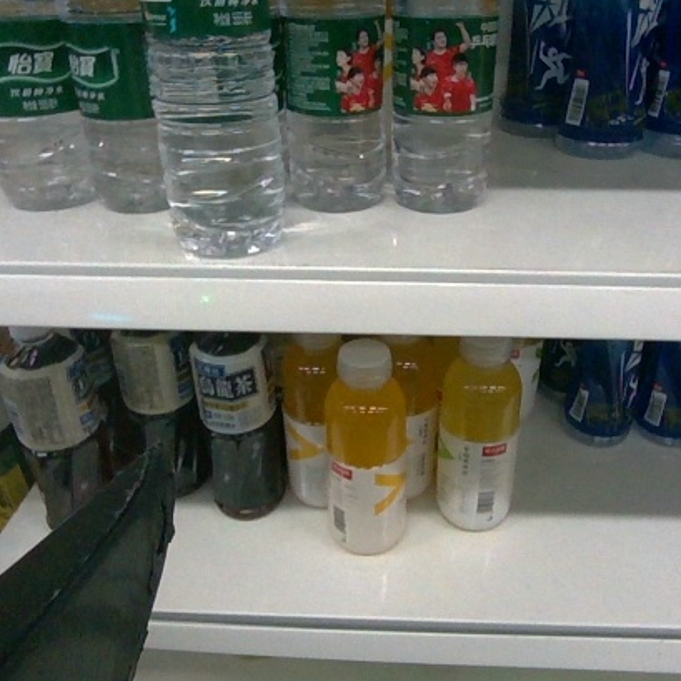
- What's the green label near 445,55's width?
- 5.7cm
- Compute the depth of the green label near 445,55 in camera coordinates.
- 37.3cm
